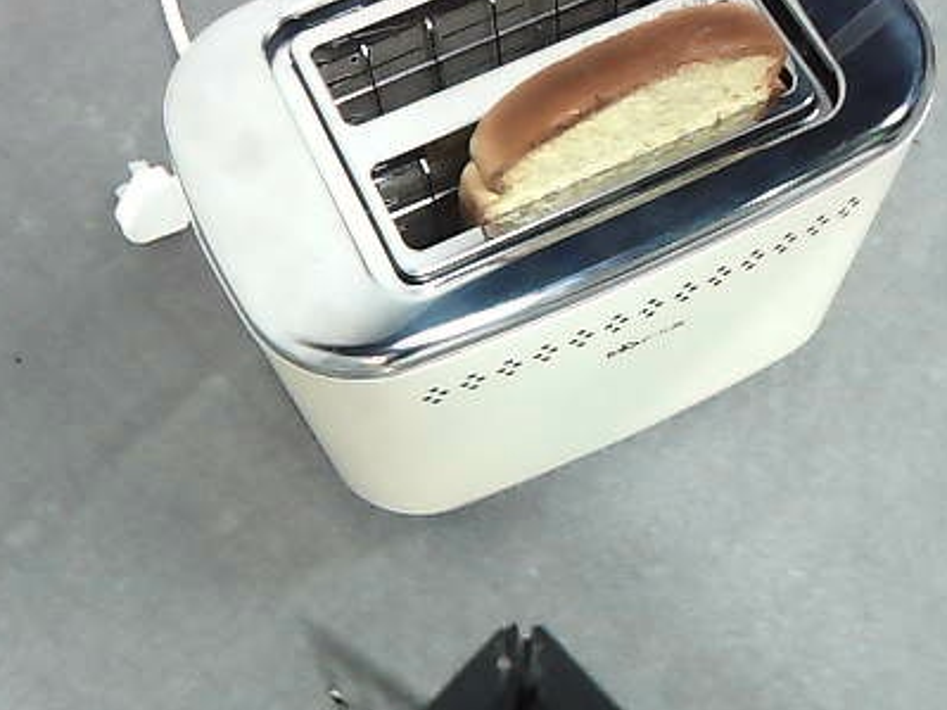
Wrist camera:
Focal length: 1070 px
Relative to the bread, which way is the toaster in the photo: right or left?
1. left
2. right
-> 1
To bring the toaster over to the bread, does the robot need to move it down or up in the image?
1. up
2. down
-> 1
